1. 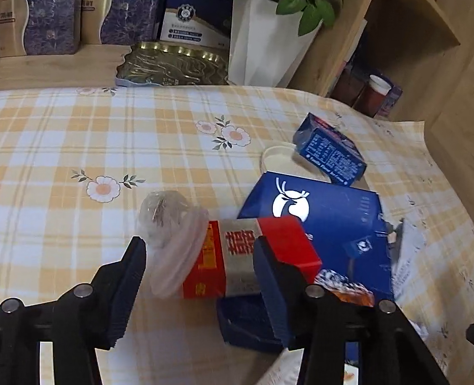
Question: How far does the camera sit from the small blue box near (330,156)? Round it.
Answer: 29 centimeters.

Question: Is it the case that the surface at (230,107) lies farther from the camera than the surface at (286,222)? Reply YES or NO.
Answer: YES.

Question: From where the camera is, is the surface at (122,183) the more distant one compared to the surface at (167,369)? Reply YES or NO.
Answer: YES.

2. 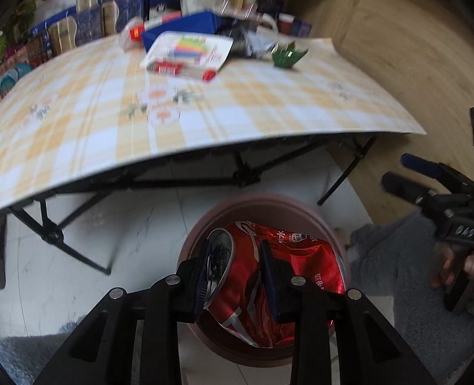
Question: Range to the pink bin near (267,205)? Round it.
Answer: 31 centimeters.

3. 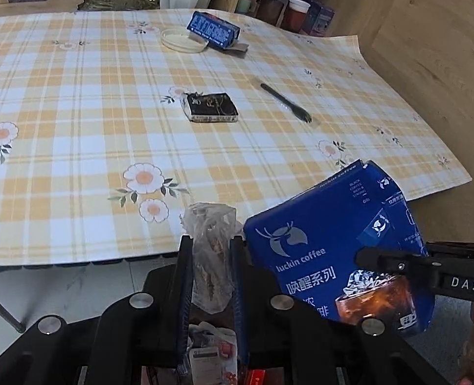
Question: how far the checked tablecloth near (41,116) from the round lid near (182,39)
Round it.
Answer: 33 centimeters.

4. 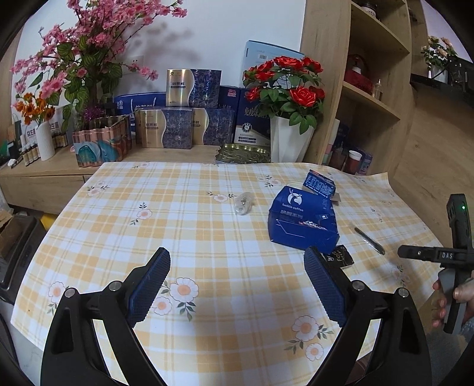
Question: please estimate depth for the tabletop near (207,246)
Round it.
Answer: 29 centimeters.

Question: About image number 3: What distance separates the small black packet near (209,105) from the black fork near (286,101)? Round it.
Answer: 16 centimeters.

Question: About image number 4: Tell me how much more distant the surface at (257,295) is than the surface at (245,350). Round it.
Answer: 7 centimeters.

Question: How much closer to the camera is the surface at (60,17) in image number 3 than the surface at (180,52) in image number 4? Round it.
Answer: 18 centimeters.

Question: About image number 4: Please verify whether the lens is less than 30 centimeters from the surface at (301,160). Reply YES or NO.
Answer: NO.

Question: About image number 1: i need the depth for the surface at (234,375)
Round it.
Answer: 15 centimeters.

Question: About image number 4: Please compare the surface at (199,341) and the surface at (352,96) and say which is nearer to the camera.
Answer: The surface at (199,341).

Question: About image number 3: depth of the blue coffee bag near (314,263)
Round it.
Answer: 24 centimeters.

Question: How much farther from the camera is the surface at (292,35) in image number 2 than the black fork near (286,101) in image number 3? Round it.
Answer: 17 centimeters.

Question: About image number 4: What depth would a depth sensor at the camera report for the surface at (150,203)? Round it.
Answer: 35 centimeters.

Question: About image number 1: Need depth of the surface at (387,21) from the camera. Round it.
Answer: 63 centimeters.

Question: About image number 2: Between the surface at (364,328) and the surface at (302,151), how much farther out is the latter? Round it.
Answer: 33 centimeters.

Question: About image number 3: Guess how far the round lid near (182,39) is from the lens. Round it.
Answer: 51 centimeters.

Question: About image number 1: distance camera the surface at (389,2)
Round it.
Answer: 60 centimeters.

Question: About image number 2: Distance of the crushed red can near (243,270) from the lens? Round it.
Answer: 10 centimeters.

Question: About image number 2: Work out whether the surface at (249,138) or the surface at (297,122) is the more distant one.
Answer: The surface at (297,122).

